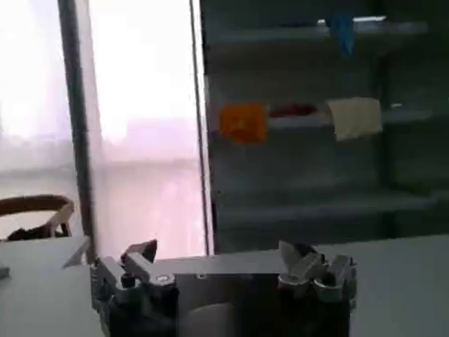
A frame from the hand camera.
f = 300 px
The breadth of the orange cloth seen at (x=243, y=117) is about 18 cm.
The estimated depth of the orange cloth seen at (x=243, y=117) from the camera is 115 cm.
